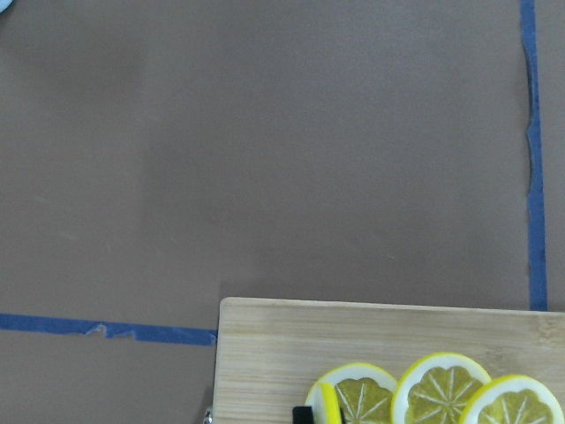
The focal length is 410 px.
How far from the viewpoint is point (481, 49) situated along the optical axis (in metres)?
0.28

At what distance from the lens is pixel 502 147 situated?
0.875ft

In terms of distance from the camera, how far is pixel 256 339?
23.8cm

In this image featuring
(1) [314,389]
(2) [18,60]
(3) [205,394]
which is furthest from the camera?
(2) [18,60]

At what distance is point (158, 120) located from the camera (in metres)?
0.29

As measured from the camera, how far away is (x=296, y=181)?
27.2cm

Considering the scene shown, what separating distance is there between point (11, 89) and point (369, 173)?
0.867 ft

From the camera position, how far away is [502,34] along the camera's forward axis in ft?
0.92

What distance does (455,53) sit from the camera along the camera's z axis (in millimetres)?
280

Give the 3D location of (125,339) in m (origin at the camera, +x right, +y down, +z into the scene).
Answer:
(-0.101, 0.082, 0.261)

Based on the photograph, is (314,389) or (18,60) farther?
(18,60)

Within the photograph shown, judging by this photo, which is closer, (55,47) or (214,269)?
(214,269)

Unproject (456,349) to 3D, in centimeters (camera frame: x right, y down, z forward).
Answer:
(9.8, 7.8, 23.0)

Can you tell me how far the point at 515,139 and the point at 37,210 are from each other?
324 millimetres

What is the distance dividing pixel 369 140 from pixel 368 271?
0.284 feet

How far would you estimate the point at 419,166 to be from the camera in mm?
268

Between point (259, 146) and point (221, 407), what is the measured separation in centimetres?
16.4

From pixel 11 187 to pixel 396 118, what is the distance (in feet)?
0.89

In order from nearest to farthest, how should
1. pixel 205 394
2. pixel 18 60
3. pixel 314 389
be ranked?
1. pixel 314 389
2. pixel 205 394
3. pixel 18 60

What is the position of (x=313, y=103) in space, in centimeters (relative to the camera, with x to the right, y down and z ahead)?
(2.1, -7.3, 28.0)

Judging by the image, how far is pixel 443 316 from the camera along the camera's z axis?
0.23 meters

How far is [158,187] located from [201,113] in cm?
6.0
